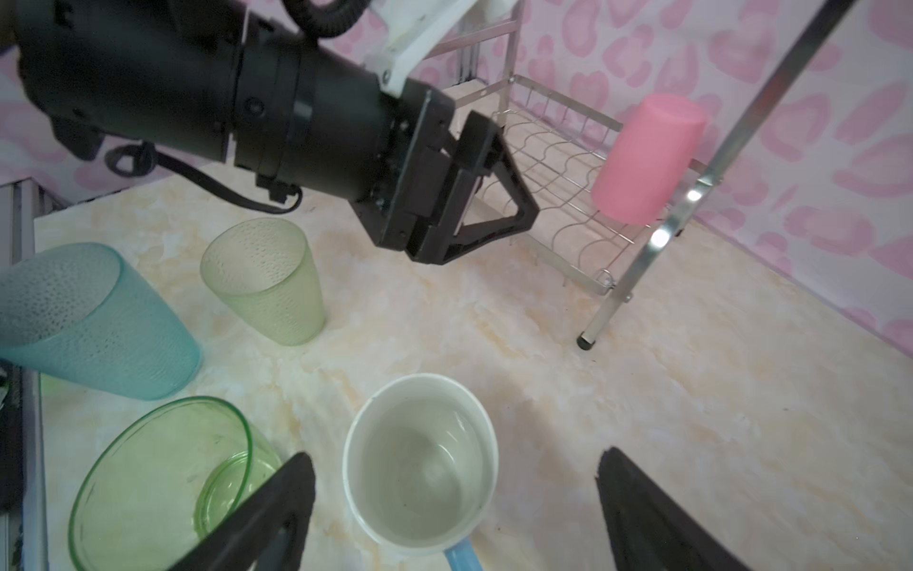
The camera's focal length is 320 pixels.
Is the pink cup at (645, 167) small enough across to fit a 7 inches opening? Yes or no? yes
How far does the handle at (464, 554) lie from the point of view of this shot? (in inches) approximately 6.1 inches
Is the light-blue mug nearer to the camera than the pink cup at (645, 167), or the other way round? the light-blue mug
